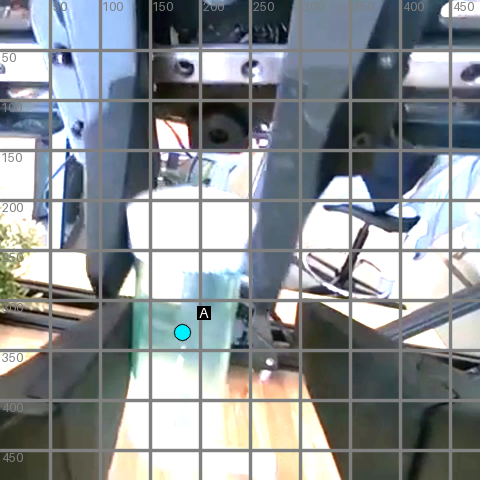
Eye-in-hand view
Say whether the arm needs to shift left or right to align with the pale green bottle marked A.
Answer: Left
